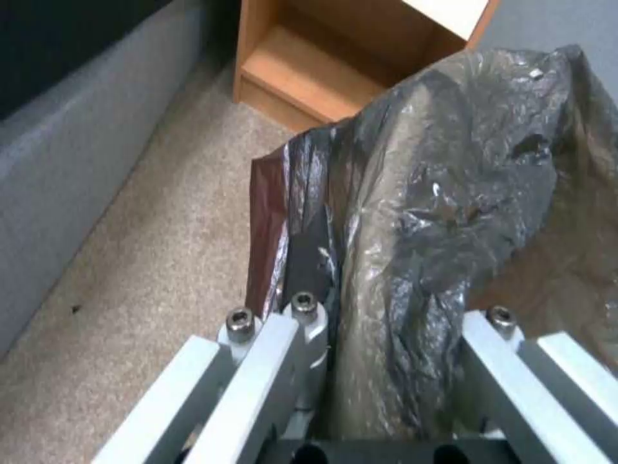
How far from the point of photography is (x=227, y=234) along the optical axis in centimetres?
51.0

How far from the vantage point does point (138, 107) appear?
0.46m

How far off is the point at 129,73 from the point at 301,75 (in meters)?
0.37

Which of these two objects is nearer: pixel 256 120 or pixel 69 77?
pixel 69 77

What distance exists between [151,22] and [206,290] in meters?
0.29

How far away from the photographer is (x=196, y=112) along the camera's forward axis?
61.7 centimetres

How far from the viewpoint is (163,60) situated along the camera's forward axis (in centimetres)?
50.2

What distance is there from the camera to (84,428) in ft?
1.11

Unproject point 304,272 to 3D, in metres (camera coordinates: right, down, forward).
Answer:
(-0.002, 0.012, 0.132)

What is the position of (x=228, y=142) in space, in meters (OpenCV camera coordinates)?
(-0.156, -0.131, 0.609)

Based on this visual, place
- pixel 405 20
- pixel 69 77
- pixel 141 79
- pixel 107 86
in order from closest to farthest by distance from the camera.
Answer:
pixel 69 77
pixel 107 86
pixel 141 79
pixel 405 20

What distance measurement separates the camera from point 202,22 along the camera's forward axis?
62.2 cm

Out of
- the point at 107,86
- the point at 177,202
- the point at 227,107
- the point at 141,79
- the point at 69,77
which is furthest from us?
the point at 227,107

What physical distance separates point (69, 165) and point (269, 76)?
0.41 meters

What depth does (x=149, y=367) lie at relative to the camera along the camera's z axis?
0.39 metres

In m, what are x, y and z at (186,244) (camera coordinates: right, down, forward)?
(-0.187, 0.014, 0.479)

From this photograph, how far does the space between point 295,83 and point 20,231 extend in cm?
50.4

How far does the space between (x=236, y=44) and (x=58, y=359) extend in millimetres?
615

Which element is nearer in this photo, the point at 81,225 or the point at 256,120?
the point at 81,225

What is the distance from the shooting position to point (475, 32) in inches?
19.30

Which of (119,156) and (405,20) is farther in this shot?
(405,20)

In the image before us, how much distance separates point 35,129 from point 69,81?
0.06m

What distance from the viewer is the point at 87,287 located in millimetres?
407
